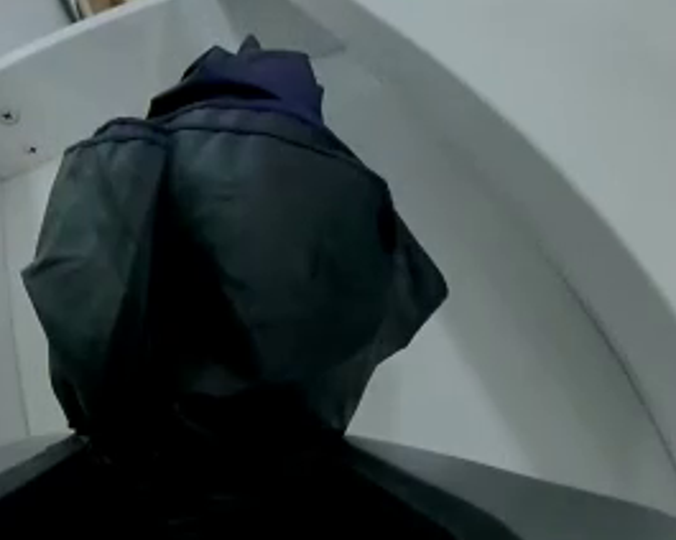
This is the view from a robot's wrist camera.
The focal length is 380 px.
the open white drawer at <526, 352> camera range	0.202 meters
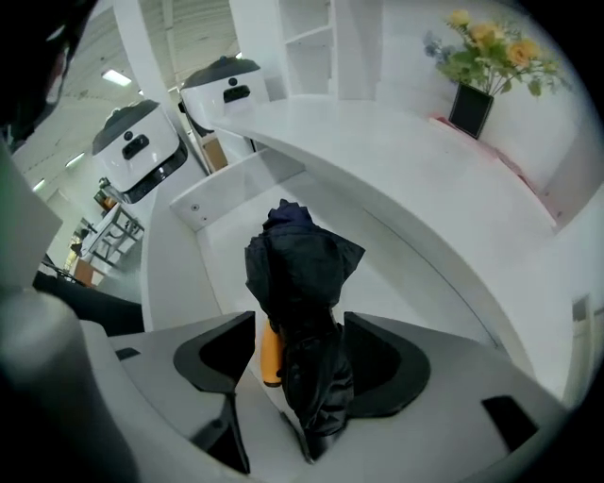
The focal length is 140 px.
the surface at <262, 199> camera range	0.290 meters
